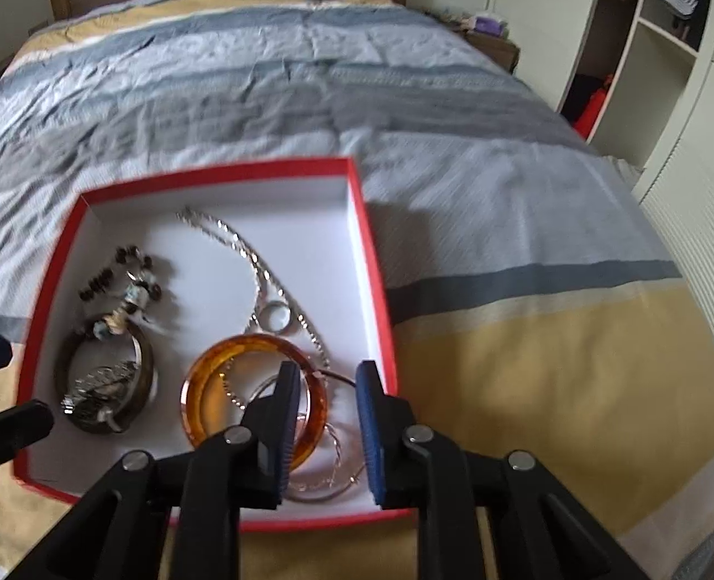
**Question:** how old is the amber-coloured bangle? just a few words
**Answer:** can't tell from the photo

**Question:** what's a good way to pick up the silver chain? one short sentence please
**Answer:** grip it gently and lift slowly so it doesn't snag on the other pieces.

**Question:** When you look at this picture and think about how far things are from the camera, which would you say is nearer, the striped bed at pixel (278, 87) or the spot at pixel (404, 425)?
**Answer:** It's the spot at pixel (404, 425).

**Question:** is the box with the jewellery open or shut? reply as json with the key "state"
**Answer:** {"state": "open"}

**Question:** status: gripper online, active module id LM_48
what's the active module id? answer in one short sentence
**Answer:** the active module id is LM_48.

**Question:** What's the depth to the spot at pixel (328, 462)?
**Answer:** 15.1 cm or so.

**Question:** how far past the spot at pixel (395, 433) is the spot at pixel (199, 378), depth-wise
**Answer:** 7.4 cm behind.

